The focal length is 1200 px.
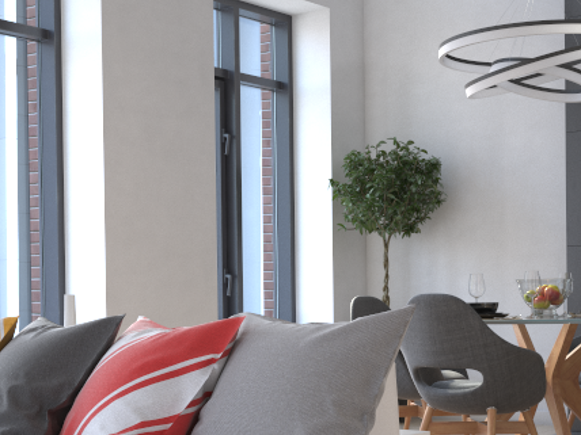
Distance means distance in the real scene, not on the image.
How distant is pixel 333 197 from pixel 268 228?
63cm

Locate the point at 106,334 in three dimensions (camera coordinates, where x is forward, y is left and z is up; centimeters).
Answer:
(294, 45, -29)

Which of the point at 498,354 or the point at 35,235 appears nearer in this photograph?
the point at 498,354

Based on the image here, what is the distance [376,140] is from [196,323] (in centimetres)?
238

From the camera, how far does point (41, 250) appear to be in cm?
718

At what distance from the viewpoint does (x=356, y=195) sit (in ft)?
27.7

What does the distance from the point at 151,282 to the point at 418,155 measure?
2.58m

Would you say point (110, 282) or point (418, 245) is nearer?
point (110, 282)

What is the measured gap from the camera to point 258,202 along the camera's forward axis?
8.89 metres

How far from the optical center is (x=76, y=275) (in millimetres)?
7102

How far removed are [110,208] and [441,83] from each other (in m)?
2.96

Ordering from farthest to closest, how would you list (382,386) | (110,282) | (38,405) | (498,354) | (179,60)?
(179,60) > (110,282) > (498,354) > (38,405) > (382,386)

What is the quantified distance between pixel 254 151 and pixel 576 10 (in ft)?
8.04

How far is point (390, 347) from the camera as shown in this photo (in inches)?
99.9

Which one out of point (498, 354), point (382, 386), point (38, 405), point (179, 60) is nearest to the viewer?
point (382, 386)

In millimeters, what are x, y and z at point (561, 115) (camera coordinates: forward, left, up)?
(8282, -1825, 678)

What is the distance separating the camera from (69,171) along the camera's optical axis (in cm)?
717

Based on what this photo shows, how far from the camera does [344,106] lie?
902 cm

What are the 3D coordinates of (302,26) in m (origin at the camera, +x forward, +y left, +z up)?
(9.07, -0.08, 1.40)

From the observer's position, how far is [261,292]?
8.86m

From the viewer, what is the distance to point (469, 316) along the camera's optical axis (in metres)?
5.15

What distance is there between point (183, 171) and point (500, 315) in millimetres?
2782

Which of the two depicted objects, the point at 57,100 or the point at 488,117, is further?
the point at 488,117
